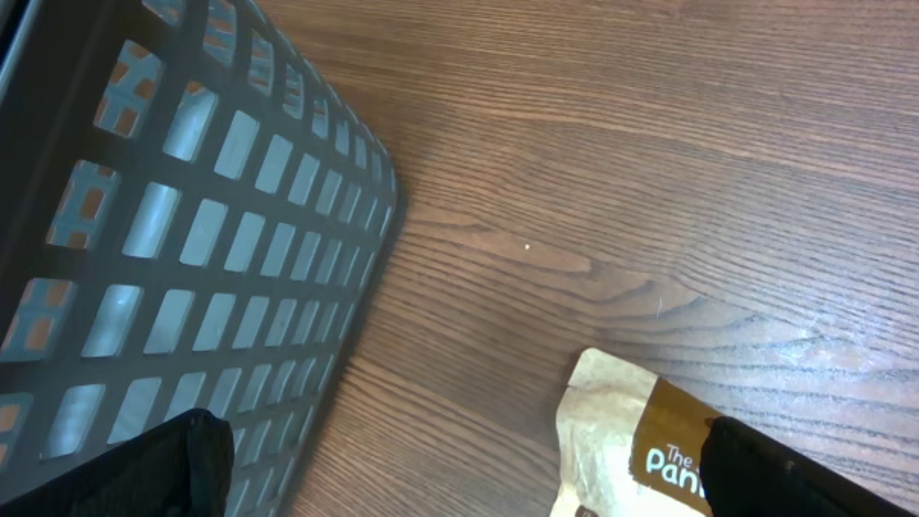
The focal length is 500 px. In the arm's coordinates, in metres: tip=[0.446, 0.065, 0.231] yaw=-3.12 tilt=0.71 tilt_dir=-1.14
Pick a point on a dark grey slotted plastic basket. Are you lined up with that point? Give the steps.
Dark grey slotted plastic basket: pixel (191, 200)
Spot straight below the gripper: (573, 384)
Gap right in the picture ≈ -0.113 m
Gap up in the picture ≈ 0.070 m
Picture right, in the arm's axes = (cos(yaw), sin(yaw)) = (cos(-3.12), sin(-3.12)) = (-1.000, -0.022)
Picture up, in the arm's axes = (-sin(yaw), cos(yaw)) = (0.022, -1.000)
Move = gap right · picture right + gap up · picture up = -0.113 · (-1.000, -0.022) + 0.070 · (0.022, -1.000) = (0.115, -0.068) m
Target = tip + move = (0.446, 0.065) + (0.115, -0.068) = (0.561, -0.003) m
Distance to move = √(0.115² + (-0.068)²) = 0.134 m
Lined up (within 0.02 m)? 0.134 ≥ 0.02, so no
